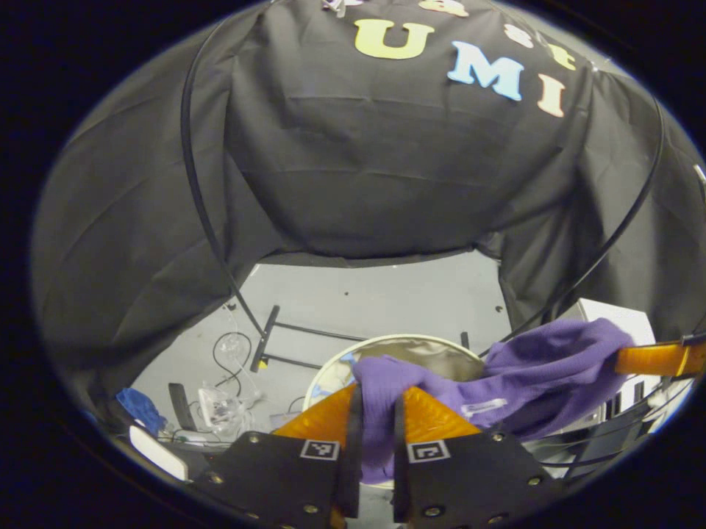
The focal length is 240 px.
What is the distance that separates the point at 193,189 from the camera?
0.411 metres

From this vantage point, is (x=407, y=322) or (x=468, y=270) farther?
(x=468, y=270)

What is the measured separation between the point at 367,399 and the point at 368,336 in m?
0.928

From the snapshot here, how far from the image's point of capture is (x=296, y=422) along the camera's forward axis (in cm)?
8.4

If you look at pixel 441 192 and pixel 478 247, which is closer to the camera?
pixel 441 192

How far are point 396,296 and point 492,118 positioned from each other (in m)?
1.047

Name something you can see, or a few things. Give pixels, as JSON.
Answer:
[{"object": "blue cloth", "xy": [140, 409]}, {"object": "round laundry hamper", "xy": [410, 347]}]

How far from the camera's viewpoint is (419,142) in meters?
0.790

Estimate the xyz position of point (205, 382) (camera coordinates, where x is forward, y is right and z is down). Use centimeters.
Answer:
(77.2, -68.3, 59.0)

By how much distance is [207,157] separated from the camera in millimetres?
738

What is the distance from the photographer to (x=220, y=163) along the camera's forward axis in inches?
31.78

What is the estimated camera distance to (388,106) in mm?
689

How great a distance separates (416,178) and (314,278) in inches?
30.32

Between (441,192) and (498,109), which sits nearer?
(498,109)

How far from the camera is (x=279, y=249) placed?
1.307m

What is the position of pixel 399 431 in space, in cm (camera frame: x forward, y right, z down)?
(7.5, 1.8, 8.2)

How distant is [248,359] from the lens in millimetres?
889

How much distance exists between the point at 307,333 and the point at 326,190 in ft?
2.410
